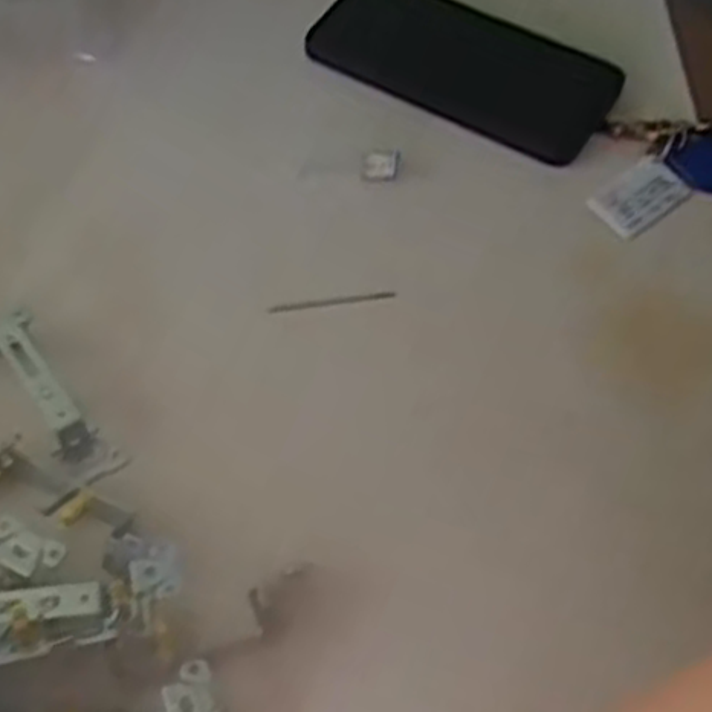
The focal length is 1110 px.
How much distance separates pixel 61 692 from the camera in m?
0.42

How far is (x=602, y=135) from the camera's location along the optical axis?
60.1cm

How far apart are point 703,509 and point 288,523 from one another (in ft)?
0.61

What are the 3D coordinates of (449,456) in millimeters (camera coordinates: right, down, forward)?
(44, 47, 524)

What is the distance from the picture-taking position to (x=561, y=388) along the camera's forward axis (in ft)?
1.72

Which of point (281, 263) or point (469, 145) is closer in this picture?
point (281, 263)

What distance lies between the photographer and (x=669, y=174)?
0.58 m

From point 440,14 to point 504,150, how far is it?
0.364 feet

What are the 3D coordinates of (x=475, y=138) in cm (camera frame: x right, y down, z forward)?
(6.4, -11.6, 60.5)

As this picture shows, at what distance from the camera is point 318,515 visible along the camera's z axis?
50.7cm

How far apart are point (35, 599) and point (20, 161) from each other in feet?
0.85

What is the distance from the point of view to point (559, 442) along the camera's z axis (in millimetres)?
520

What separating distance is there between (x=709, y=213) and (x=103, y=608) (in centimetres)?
36.1

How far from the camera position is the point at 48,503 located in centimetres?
48.9

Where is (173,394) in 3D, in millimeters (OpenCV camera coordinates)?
(-86, 18, 518)

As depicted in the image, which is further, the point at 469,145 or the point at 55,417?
the point at 469,145

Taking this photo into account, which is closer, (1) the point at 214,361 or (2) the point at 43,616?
(2) the point at 43,616

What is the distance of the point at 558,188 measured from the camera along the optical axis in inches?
23.03

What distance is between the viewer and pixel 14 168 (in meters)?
0.58

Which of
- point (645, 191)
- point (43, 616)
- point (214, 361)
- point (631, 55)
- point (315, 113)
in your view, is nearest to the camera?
point (43, 616)

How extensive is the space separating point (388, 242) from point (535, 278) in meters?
0.07

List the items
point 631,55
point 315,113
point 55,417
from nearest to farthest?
point 55,417
point 315,113
point 631,55
